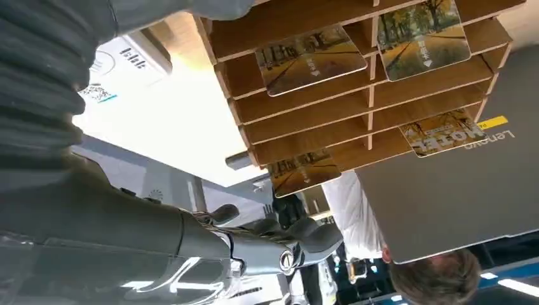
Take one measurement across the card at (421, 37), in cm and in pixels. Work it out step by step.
Real span ≈ 5.2 cm
Opposite edges: (380, 50), (461, 25)
Span in the image = √((461 − 380)² + (50 − 25)²) = 85 px
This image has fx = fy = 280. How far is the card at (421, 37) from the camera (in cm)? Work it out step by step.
Distance from the camera = focal length × real span / span in the image = 280 × 5.2 / 85 = 17.1 cm
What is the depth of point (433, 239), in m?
0.330
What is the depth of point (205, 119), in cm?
38.4
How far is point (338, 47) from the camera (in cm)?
15.2
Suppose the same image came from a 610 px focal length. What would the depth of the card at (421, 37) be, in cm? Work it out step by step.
Distance from the camera = focal length × real span / span in the image = 610 × 5.2 / 85 = 37.3 cm
